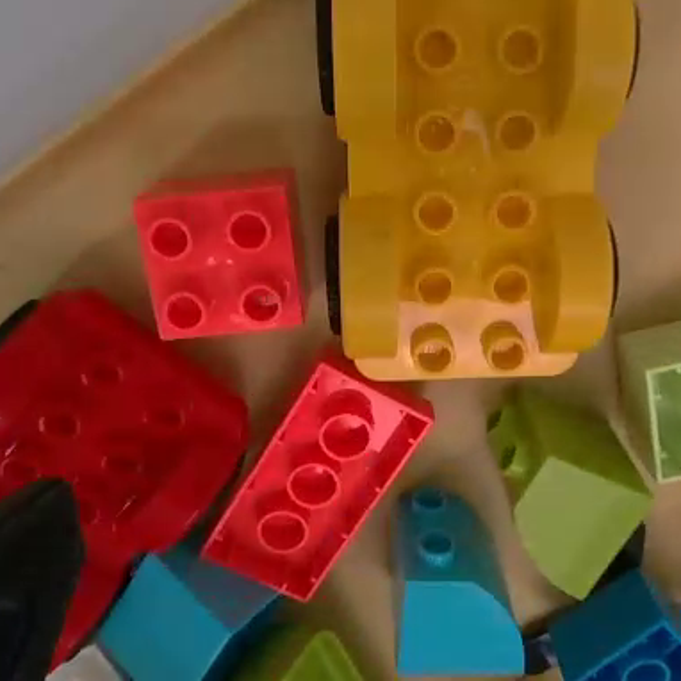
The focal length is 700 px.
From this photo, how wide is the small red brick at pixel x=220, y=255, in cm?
Just about 3.4 cm.
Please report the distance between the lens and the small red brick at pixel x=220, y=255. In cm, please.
Around 15.3 cm.
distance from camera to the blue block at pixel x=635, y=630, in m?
0.183 m or so.
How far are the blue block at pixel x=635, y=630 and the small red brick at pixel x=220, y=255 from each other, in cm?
It's about 14.5 cm.
